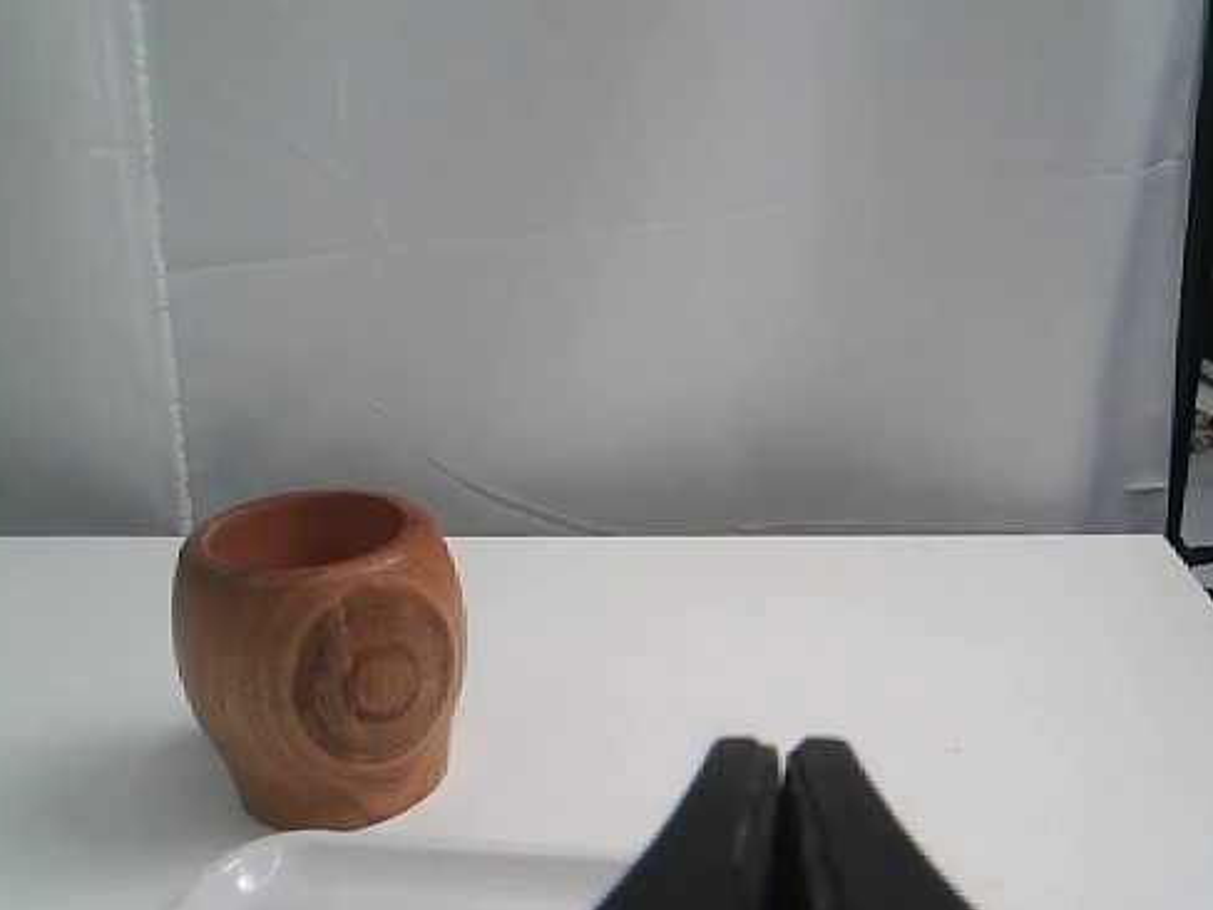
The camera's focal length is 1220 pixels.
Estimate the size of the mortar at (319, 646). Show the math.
True span ≈ 13.4 cm
Edges: (319, 491), (319, 829)
Apparent span = 829 - 491 = 338 px
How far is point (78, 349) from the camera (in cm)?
76.2
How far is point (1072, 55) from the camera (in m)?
0.720
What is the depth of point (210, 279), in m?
0.756
